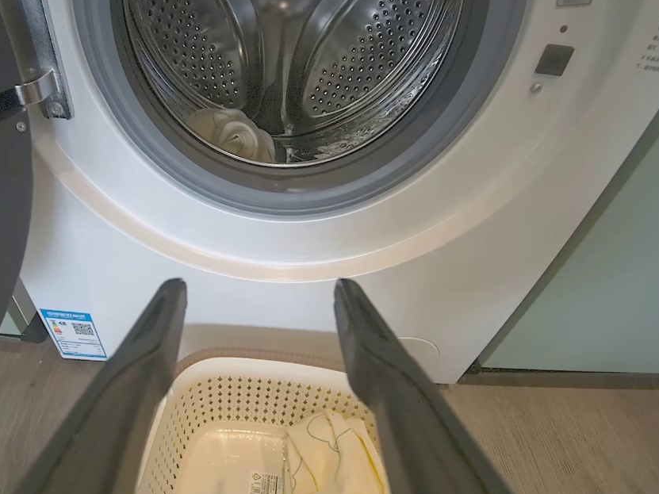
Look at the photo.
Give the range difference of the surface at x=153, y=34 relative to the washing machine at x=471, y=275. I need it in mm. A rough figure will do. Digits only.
-159
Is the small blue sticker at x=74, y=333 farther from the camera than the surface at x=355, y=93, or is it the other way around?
small blue sticker at x=74, y=333
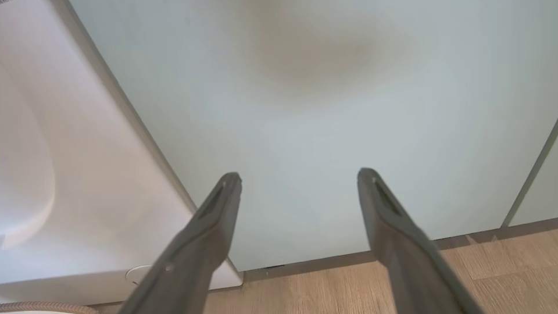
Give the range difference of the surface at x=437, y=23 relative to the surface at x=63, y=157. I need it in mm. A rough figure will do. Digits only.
-73
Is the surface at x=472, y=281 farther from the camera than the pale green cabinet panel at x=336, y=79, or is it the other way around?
surface at x=472, y=281
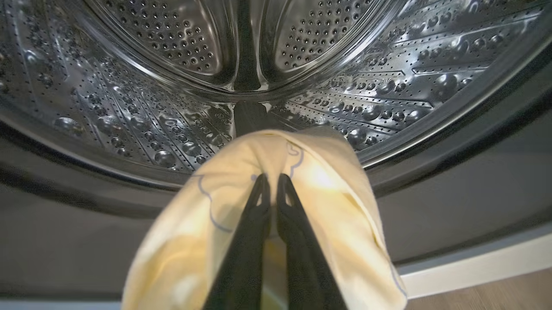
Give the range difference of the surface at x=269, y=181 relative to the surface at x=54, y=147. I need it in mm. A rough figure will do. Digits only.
-34
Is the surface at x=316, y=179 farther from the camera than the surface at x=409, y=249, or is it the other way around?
surface at x=409, y=249
